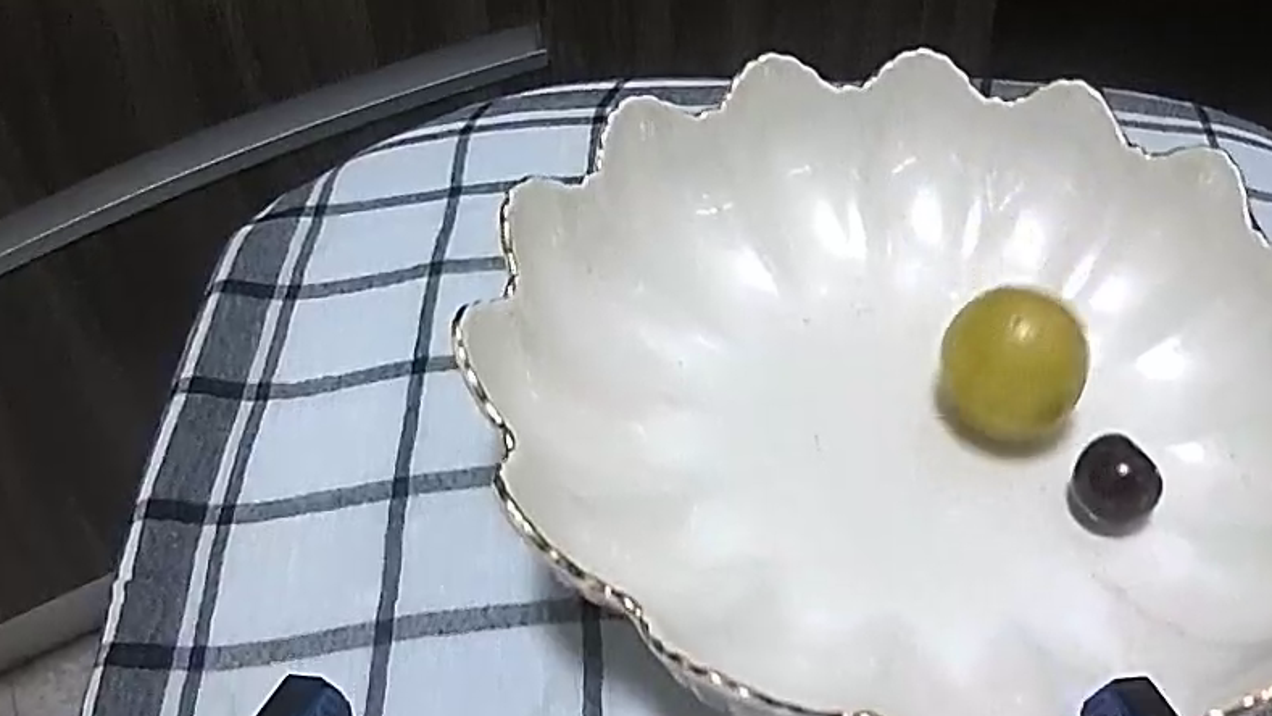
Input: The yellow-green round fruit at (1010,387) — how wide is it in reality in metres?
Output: 0.048 m
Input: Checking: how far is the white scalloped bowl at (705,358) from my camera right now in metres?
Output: 0.340 m
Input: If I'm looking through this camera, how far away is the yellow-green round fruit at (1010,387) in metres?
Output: 0.300 m
